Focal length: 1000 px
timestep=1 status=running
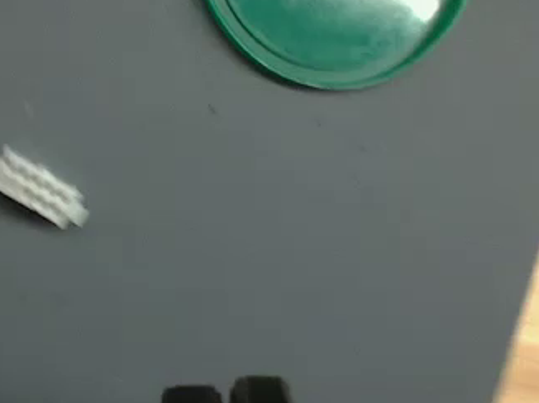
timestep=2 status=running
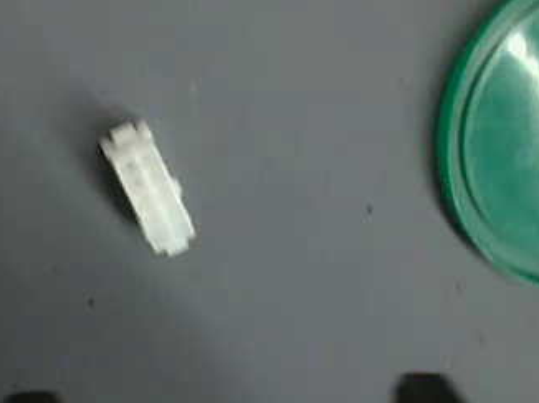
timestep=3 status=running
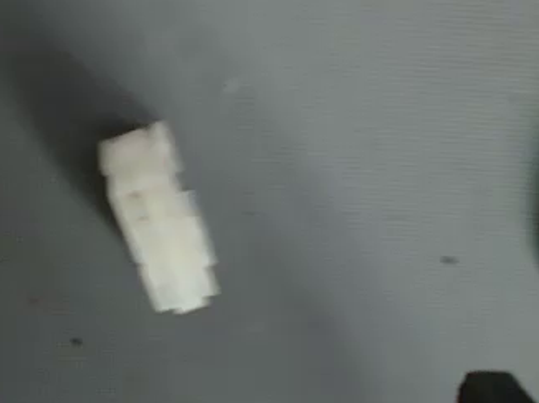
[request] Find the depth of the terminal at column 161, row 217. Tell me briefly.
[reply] Close to 6.5 inches.
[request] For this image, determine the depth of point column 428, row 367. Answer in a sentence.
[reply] That's 8.1 inches.
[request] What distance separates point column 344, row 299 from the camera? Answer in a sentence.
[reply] It's about 7.8 inches away.
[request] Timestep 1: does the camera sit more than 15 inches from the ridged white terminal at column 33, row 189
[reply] No.
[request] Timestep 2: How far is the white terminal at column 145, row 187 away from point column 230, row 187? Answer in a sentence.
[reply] They're about 1.2 inches apart.
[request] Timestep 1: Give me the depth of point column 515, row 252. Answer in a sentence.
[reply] The depth is 12.8 inches.
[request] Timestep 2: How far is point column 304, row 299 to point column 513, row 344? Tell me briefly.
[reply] Best guess: 2.3 inches.
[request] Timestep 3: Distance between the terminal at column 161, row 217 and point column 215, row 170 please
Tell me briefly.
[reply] ~0.9 inches
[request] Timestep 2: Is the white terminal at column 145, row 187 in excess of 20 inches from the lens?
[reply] No.
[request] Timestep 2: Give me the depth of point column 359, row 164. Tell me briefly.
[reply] Close to 9.9 inches.
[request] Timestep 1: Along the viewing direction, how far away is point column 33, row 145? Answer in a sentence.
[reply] It's 11.4 inches away.
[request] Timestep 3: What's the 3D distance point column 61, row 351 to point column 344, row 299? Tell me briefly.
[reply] About 2.2 inches apart.
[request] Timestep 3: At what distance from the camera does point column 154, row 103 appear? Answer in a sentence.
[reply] That's 7.0 inches.
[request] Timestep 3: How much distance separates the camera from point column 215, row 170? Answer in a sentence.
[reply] I'd estimate 7.2 inches.
